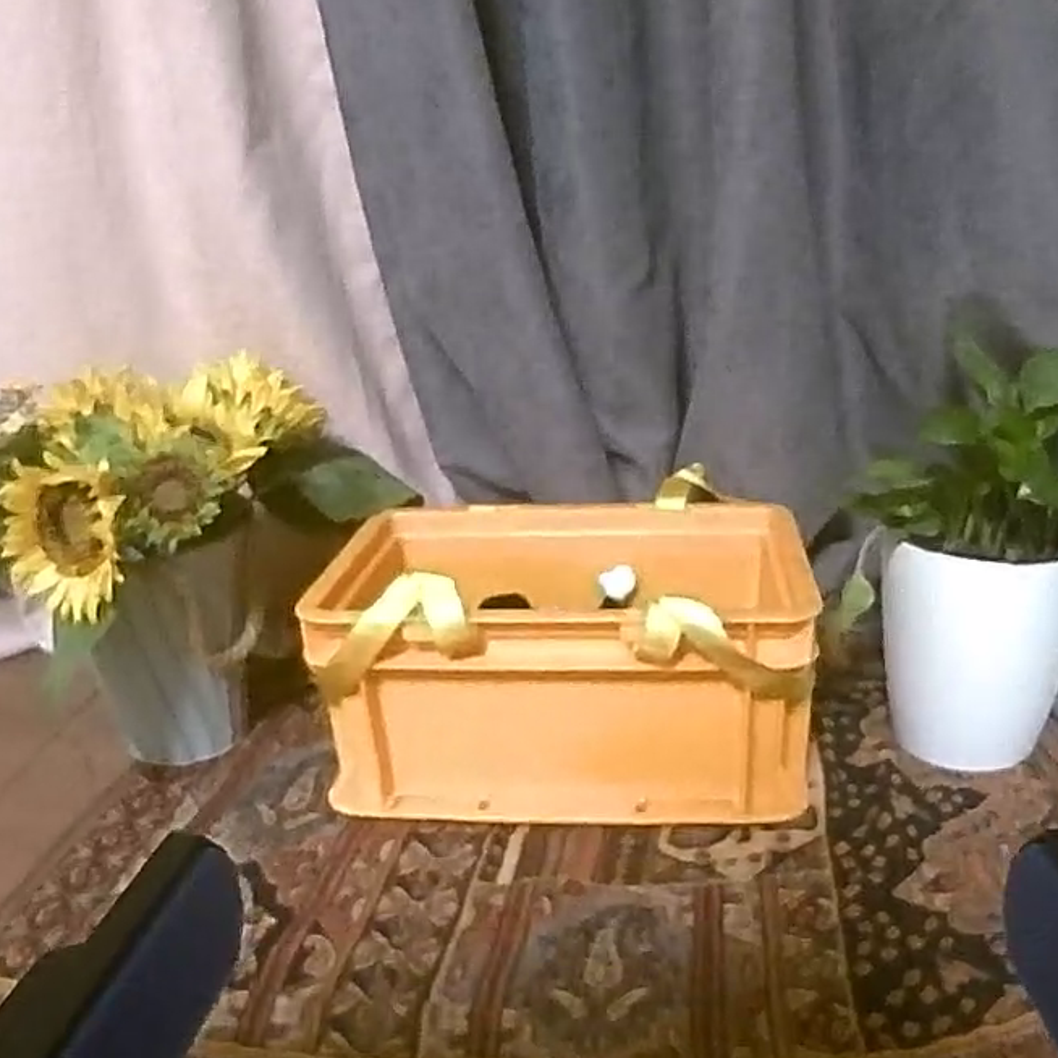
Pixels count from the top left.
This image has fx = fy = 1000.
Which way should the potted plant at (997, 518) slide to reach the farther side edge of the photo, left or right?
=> Left.
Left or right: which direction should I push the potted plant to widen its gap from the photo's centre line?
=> Right.
